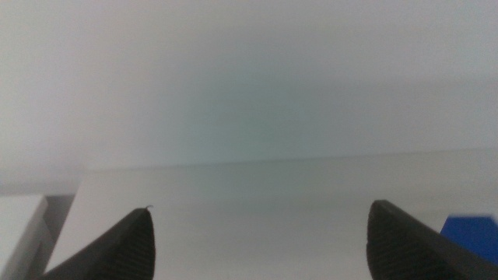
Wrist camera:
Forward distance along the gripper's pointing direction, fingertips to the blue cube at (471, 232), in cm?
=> Something like 20.4 cm.
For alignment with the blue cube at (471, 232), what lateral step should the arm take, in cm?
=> From here, 22.8 cm to the right.
